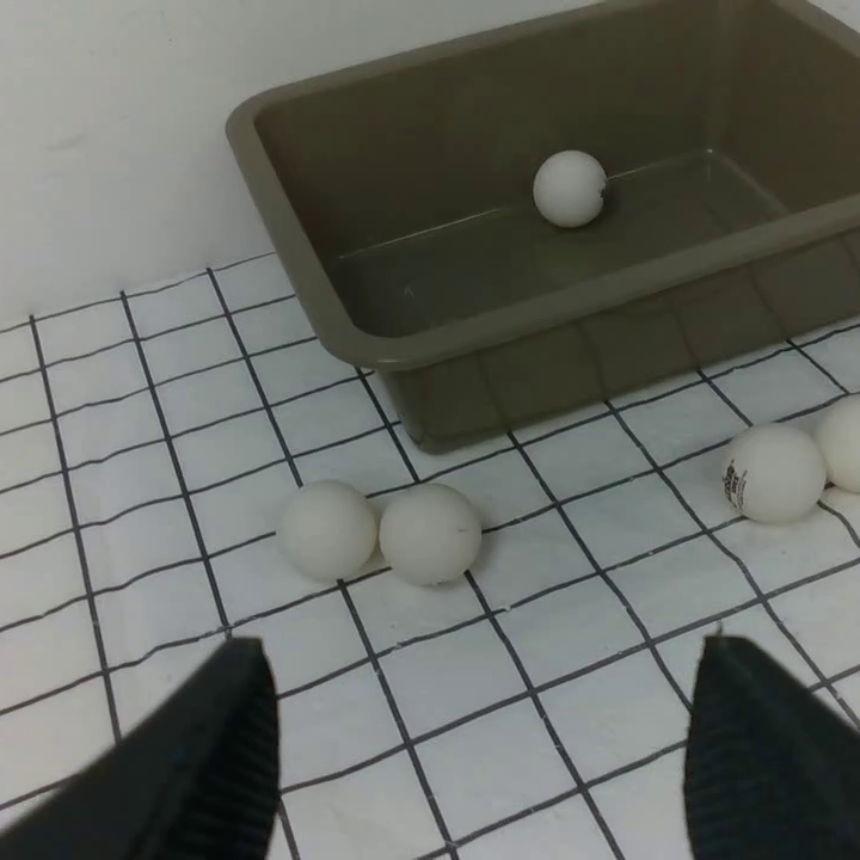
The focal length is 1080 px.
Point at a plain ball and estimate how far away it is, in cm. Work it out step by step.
Position in the image: (774, 467)
Edge pixels: (723, 474), (825, 474)
Size in pixels = 825 - 723 = 102 px
Actual size: about 4.0 cm
Depth = focal length * actual size / size in pixels = 1080 * 4.0 / 102 = 42.4 cm
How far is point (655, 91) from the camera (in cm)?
59.6
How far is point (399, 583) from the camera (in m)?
0.439
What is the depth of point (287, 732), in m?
0.393
